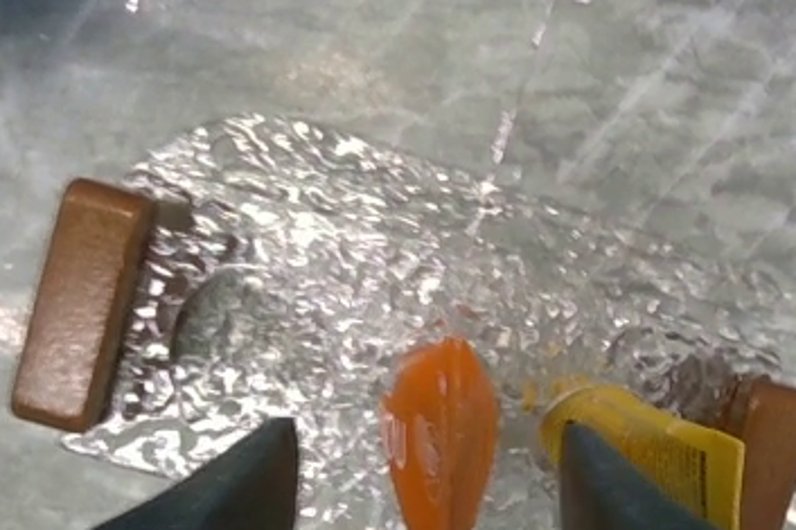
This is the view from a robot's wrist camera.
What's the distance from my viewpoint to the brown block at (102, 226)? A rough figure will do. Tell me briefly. About 21 centimetres from the camera.
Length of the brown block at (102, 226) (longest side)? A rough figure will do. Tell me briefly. Maybe 6 centimetres.
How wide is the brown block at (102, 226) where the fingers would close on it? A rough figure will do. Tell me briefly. About 2 centimetres across.
